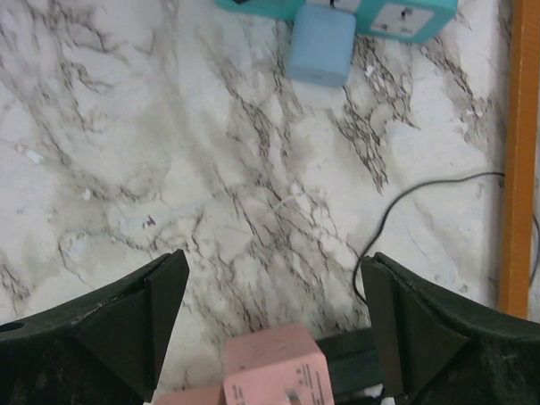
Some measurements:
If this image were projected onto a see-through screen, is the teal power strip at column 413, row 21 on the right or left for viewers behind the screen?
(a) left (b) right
(a) left
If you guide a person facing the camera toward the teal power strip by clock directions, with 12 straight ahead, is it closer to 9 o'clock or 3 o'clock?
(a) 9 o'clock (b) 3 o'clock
(a) 9 o'clock
